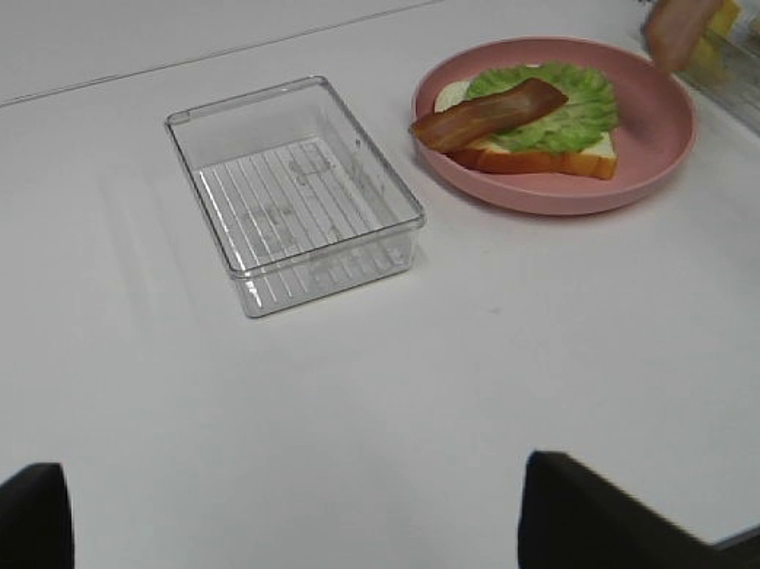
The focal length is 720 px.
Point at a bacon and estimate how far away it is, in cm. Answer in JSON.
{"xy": [473, 120], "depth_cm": 53.4}
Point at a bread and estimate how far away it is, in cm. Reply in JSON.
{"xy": [483, 153], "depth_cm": 54.0}
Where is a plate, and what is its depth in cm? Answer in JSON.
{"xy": [654, 137], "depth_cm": 55.4}
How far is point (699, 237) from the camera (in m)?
0.497
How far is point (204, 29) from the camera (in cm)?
73.5
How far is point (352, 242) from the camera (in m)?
0.456
